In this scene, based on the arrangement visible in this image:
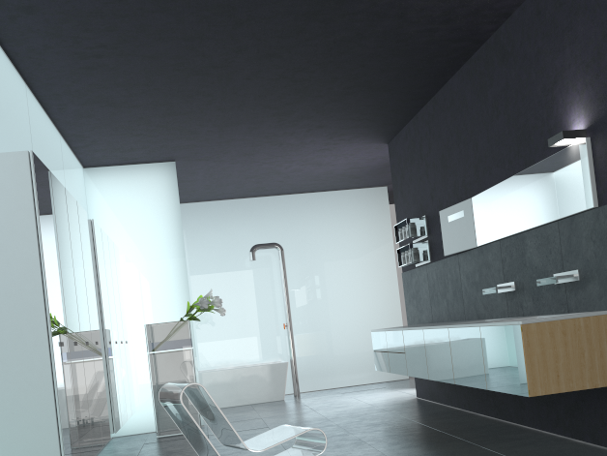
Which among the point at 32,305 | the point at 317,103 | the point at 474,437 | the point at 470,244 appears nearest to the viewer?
the point at 32,305

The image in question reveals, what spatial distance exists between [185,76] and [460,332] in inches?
145

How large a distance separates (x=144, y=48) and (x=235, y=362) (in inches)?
326

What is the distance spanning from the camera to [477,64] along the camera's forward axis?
8.74 meters

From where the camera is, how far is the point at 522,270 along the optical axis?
791 cm

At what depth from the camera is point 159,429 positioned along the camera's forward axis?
11.2 metres

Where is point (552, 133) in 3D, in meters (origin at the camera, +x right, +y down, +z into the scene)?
(2.06, -0.79, 7.09)

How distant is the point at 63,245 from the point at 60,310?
70 centimetres

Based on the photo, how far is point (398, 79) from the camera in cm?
950

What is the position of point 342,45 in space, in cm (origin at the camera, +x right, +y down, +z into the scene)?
(37, -169, 819)

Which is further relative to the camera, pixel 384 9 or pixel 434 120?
pixel 434 120

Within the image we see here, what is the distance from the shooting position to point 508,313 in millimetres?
8340

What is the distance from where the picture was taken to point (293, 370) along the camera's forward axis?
15334mm

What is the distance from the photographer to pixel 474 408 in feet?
32.0

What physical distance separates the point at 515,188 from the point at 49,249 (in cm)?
417

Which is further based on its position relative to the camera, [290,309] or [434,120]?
[290,309]

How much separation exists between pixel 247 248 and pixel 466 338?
9.23 m

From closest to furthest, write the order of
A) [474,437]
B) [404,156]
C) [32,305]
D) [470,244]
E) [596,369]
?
[32,305] → [596,369] → [474,437] → [470,244] → [404,156]

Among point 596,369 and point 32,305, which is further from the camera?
point 596,369

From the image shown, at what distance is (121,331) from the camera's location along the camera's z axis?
1070 cm

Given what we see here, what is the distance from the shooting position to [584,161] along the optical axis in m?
6.46

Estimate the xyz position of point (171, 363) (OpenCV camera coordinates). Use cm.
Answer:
(-174, 178, 1132)

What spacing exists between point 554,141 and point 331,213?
10.1 meters
